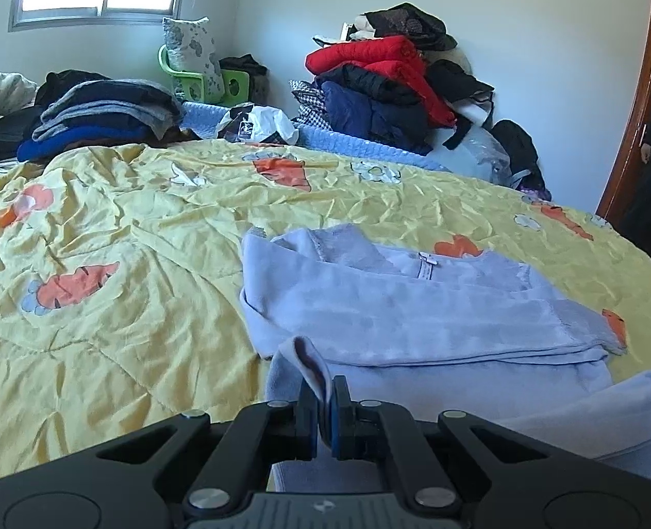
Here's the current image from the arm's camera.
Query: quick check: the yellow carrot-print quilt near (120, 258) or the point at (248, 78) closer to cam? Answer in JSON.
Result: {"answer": "yellow carrot-print quilt near (120, 258)"}
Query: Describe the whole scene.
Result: A black gripper holds part of a pale lilac garment that lies partly folded on a yellow bedspread with orange and grey printed motifs. Behind it are piles of folded and heaped clothes, including a red item near the top of the larger pile. A green plastic item with a patterned cushion stands near the back, below a window in a pale wall.
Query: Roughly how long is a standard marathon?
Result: A standard marathon is about 42.2 kilometres long.
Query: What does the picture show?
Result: A black two-jawed gripper is handling a pale lilac garment on a yellow printed bedspread, with piles of clothes behind.
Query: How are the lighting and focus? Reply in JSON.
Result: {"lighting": "bright, daylight-like", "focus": "mostly clear, slightly soft"}
